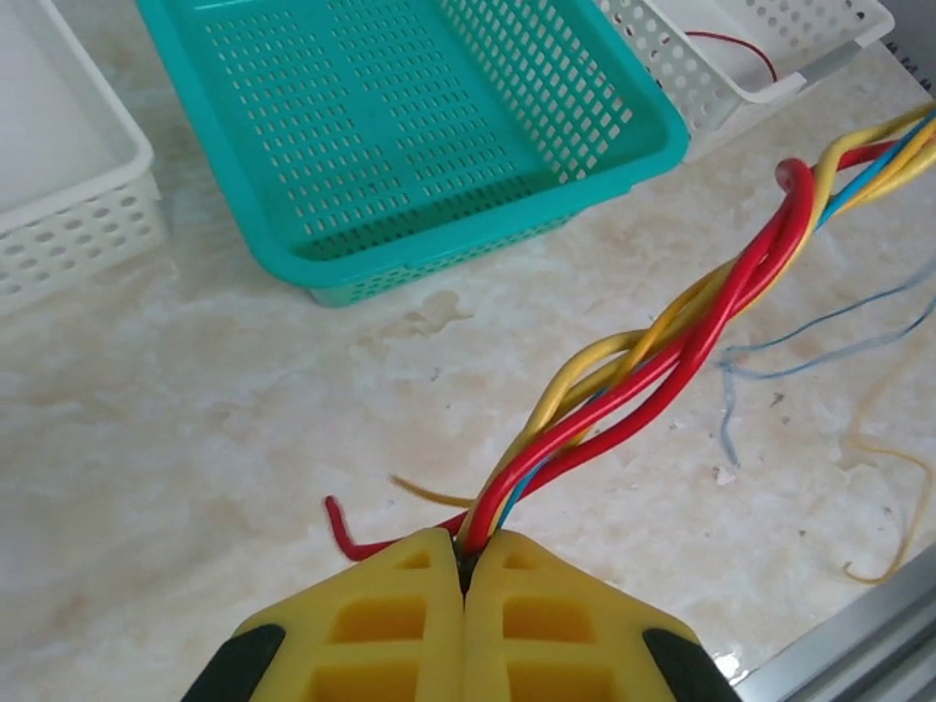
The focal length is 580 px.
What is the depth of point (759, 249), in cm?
8.6
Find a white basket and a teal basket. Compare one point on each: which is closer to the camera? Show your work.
White basket: at (79, 196), depth ~ 27.9 cm
Teal basket: at (391, 139), depth ~ 42.6 cm
Compare the depths: 27.9 < 42.6
Closer to the camera: white basket
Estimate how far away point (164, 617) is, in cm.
28.6
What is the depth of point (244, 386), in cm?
33.9
